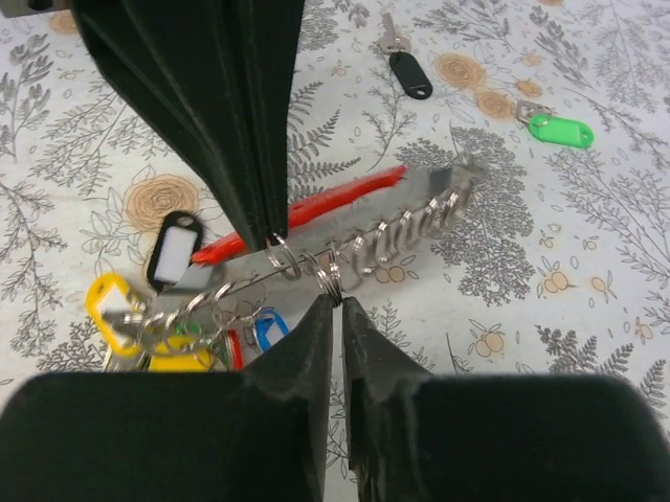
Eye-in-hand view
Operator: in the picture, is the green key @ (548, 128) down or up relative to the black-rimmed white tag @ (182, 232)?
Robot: up
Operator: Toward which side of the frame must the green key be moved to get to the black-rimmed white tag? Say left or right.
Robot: left
